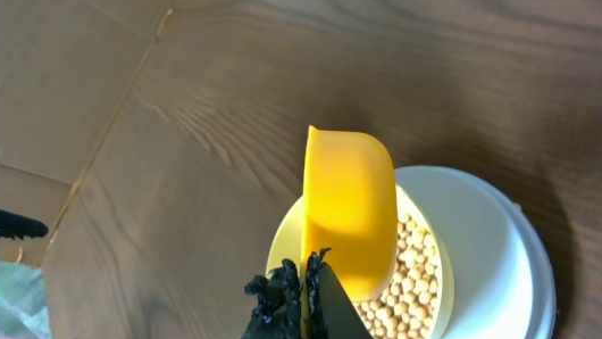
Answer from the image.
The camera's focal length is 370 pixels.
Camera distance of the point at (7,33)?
Close to 68 centimetres.

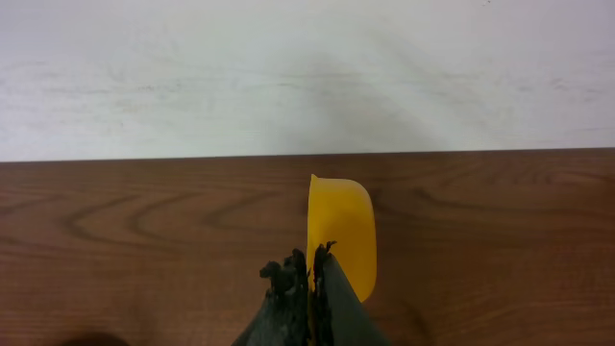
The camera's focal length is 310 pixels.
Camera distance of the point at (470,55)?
Close to 35 centimetres.

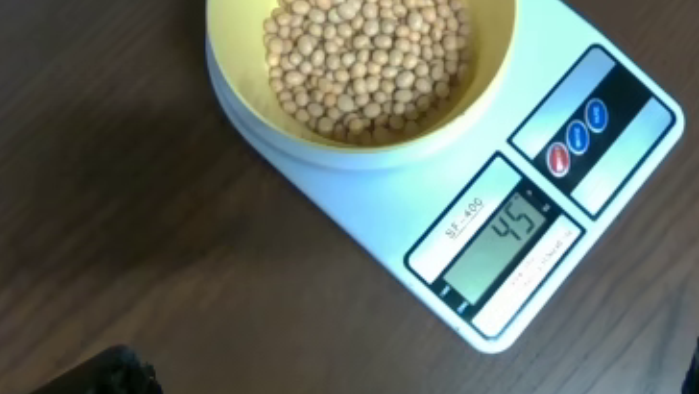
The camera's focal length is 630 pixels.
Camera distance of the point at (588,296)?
Close to 29 centimetres.

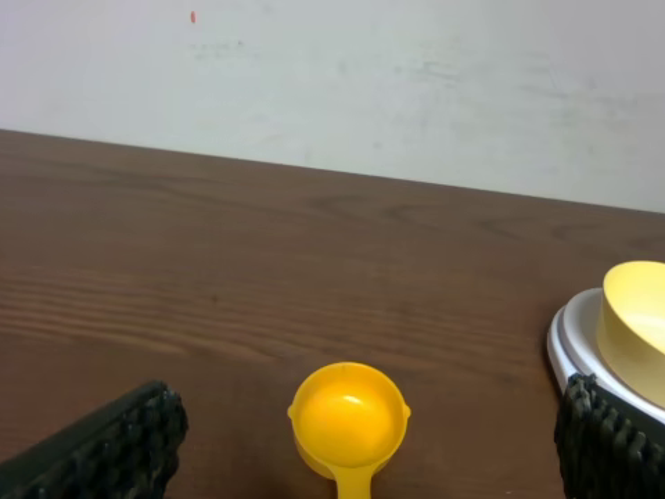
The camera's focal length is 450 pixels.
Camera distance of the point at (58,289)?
Close to 37 centimetres.

